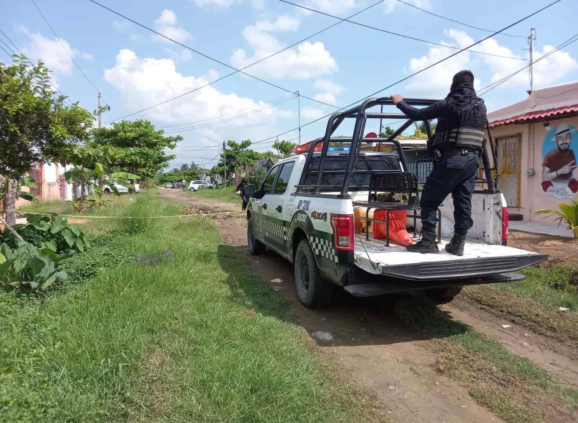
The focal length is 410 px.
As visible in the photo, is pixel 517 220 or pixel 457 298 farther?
pixel 517 220

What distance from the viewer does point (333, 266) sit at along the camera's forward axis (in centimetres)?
403

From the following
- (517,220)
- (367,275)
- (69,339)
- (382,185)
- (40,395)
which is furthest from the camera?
(517,220)

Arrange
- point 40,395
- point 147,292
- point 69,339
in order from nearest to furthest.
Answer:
point 40,395 → point 69,339 → point 147,292

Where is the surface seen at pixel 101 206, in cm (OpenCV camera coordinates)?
(-640, -17, 1393)

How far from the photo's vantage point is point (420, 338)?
4020mm

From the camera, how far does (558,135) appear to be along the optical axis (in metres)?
9.12

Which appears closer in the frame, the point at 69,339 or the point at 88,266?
the point at 69,339

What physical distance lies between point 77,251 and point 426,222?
201 inches

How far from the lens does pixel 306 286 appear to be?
4.91 metres

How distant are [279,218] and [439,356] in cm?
296

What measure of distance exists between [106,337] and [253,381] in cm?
134

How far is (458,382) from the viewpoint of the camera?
316 cm

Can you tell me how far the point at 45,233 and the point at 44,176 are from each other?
19747mm

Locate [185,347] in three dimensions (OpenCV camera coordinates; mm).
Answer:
(-854, 1124, 3375)

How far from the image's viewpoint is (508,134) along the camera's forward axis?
10.5 m

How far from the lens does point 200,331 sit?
3727mm

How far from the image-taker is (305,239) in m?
4.91

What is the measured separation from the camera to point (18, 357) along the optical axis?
9.82 ft

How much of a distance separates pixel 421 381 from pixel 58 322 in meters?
3.17

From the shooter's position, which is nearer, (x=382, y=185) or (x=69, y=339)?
(x=69, y=339)

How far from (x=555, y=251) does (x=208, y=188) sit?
149 feet

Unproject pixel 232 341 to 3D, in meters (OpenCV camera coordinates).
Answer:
(-0.49, 1.12, 3.54)
